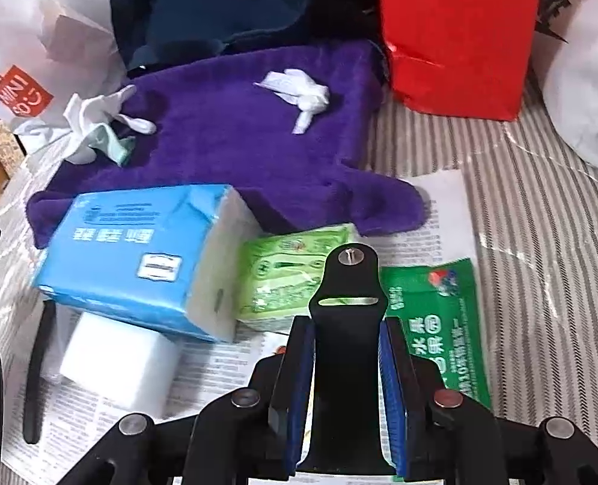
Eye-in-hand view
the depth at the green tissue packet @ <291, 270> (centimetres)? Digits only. 20.6
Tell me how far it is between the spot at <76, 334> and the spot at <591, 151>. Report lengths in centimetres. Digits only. 40.3
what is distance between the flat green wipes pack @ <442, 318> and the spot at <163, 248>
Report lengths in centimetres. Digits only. 16.0
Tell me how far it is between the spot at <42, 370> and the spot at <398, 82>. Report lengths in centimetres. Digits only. 38.6
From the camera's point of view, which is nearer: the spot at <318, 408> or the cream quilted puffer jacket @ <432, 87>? not in view
